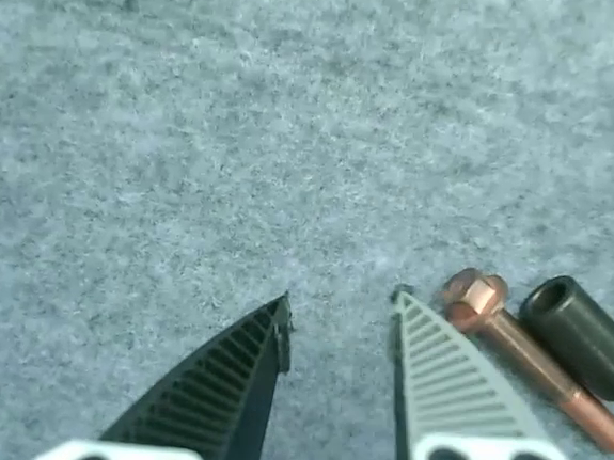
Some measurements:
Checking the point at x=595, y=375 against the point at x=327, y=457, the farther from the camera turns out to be the point at x=327, y=457.
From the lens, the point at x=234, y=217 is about 6 inches away.
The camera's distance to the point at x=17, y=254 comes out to 6 inches.
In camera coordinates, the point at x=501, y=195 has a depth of 6 inches.
